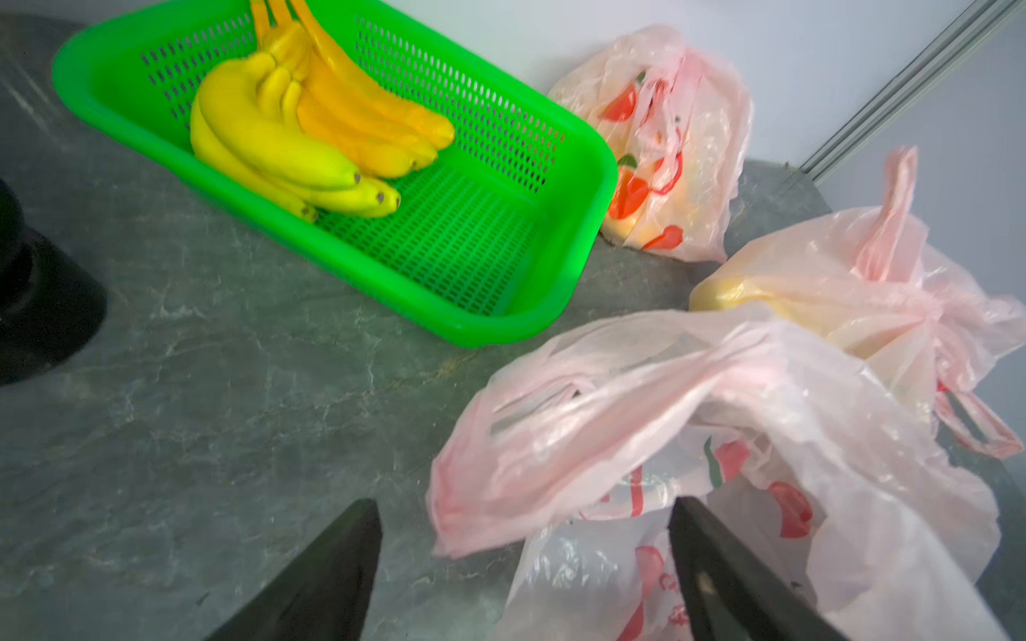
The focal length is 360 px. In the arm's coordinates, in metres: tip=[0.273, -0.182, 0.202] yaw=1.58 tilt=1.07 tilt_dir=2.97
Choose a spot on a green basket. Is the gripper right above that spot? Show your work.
Green basket: pixel (475, 259)
Where the gripper would land: (435, 546)
Gap right in the picture ≈ 0.011 m
Gap up in the picture ≈ 0.234 m
Picture right, in the arm's axes = (cos(yaw), sin(yaw)) = (cos(1.58), sin(1.58)) = (-0.009, 1.000)
Picture up, in the arm's axes = (-sin(yaw), cos(yaw)) = (-1.000, -0.009)
Move = gap right · picture right + gap up · picture up = 0.011 · (-0.009, 1.000) + 0.234 · (-1.000, -0.009) = (-0.234, 0.009) m
Target = tip + move = (0.273, -0.182) + (-0.234, 0.009) = (0.039, -0.173) m
Length of the move = √((-0.234)² + 0.009²) = 0.234 m
Lined up (within 0.02 m)? 0.234 ≥ 0.02, so no
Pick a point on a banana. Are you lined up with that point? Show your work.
Banana: pixel (286, 154)
Where the gripper would land: (435, 546)
Gap right in the picture ≈ -0.137 m
Gap up in the picture ≈ 0.211 m
Picture right, in the arm's axes = (cos(yaw), sin(yaw)) = (cos(1.58), sin(1.58)) = (-0.009, 1.000)
Picture up, in the arm's axes = (-sin(yaw), cos(yaw)) = (-1.000, -0.009)
Move = gap right · picture right + gap up · picture up = -0.137 · (-0.009, 1.000) + 0.211 · (-1.000, -0.009) = (-0.210, -0.139) m
Target = tip + move = (0.273, -0.182) + (-0.210, -0.139) = (0.063, -0.321) m
Length of the move = √((-0.210)² + (-0.139)²) = 0.252 m
Lined up (within 0.02 m)? 0.252 ≥ 0.02, so no
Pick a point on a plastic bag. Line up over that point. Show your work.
Plastic bag: pixel (664, 101)
Where the gripper would land: (435, 546)
Gap right in the picture ≈ 0.164 m
Gap up in the picture ≈ 0.349 m
Picture right, in the arm's axes = (cos(yaw), sin(yaw)) = (cos(1.58), sin(1.58)) = (-0.009, 1.000)
Picture up, in the arm's axes = (-sin(yaw), cos(yaw)) = (-1.000, -0.009)
Move = gap right · picture right + gap up · picture up = 0.164 · (-0.009, 1.000) + 0.349 · (-1.000, -0.009) = (-0.350, 0.161) m
Target = tip + move = (0.273, -0.182) + (-0.350, 0.161) = (-0.077, -0.021) m
Length of the move = √((-0.350)² + 0.161²) = 0.385 m
Lined up to begin with (within 0.02 m)? 0.385 ≥ 0.02, so no
